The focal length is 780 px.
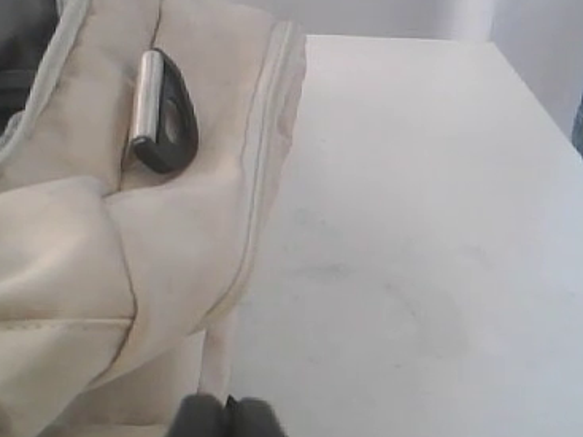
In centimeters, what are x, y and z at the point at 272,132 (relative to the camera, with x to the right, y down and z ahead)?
(-0.7, -3.2, 29.4)

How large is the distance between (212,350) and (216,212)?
0.13 metres

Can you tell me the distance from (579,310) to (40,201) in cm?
31.3

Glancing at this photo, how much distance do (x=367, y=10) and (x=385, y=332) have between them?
0.49 metres

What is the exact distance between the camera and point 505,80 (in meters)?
0.69

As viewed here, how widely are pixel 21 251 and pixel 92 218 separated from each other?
0.79 inches

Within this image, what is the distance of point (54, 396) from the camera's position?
18.6 centimetres

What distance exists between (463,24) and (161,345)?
67.7 cm

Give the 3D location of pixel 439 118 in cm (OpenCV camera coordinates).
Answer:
(11.2, -7.6, 61.3)

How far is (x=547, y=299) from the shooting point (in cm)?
43.3

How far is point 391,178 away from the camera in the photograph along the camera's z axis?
0.53 metres

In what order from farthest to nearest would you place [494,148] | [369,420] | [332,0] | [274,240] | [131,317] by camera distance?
[332,0] → [494,148] → [274,240] → [369,420] → [131,317]

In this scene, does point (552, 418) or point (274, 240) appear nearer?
point (552, 418)

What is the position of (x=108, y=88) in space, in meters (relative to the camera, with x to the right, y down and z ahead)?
(-0.064, -0.046, 0.274)

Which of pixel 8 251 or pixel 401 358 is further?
pixel 401 358

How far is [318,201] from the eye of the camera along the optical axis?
0.49 m

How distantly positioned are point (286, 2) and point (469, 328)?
1.602ft

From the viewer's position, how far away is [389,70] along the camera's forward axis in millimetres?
684

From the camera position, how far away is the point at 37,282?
0.19 metres

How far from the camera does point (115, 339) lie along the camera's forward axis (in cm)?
19.3

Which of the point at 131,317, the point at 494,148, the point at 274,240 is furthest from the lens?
the point at 494,148

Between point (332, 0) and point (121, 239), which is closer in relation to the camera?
point (121, 239)

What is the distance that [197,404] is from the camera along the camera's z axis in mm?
111
